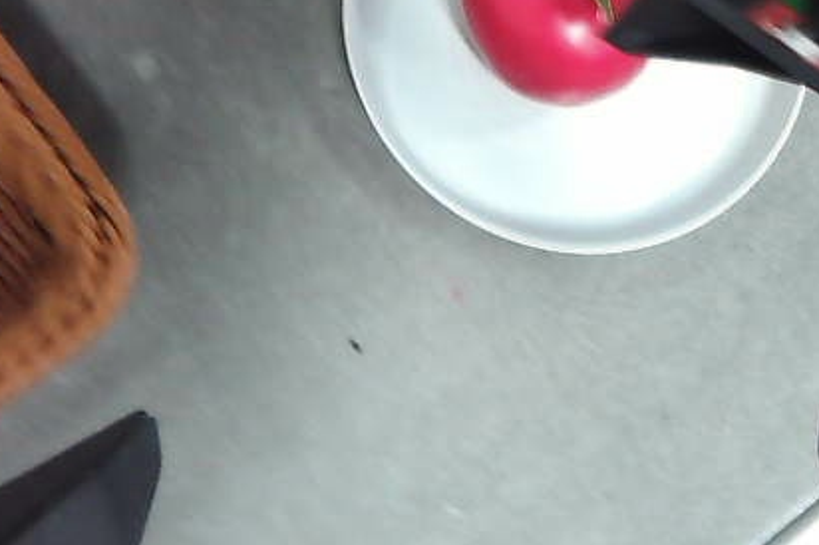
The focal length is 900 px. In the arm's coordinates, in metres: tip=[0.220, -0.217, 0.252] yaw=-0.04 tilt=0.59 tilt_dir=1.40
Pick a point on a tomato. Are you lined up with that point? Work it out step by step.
Tomato: at (539, 14)
Where the gripper would land: (449, 424)
Error right in the image ≈ 0.030 m
Error up in the image ≈ 0.142 m
Image right, in the arm's axes = (cos(yaw), sin(yaw)) = (cos(-0.04), sin(-0.04)) = (0.999, -0.040)
Image up, in the arm's axes = (-sin(yaw), cos(yaw)) = (0.040, 0.999)
Move = error right × image right + error up × image up = 0.030 × (0.999, -0.040) + 0.142 × (0.040, 0.999) = (0.036, 0.141) m
New position = tip + move = (0.220, -0.217) + (0.036, 0.141) = (0.256, -0.076) m
Length of the move = √(0.036² + 0.141²) = 0.146 m
Lined up (within 0.02 m)? 0.146 ≥ 0.02, so no
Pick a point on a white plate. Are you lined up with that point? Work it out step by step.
White plate: at (635, 168)
Where the gripper would land: (449, 424)
Error right in the image ≈ 0.075 m
Error up in the image ≈ 0.100 m
Image right, in the arm's axes = (cos(yaw), sin(yaw)) = (cos(-0.04), sin(-0.04)) = (0.999, -0.040)
Image up, in the arm's axes = (-sin(yaw), cos(yaw)) = (0.040, 0.999)
Move = error right × image right + error up × image up = 0.075 × (0.999, -0.040) + 0.100 × (0.040, 0.999) = (0.079, 0.097) m
New position = tip + move = (0.220, -0.217) + (0.079, 0.097) = (0.299, -0.120) m
Length of the move = √(0.079² + 0.097²) = 0.125 m
Lined up (within 0.02 m)? 0.125 ≥ 0.02, so no
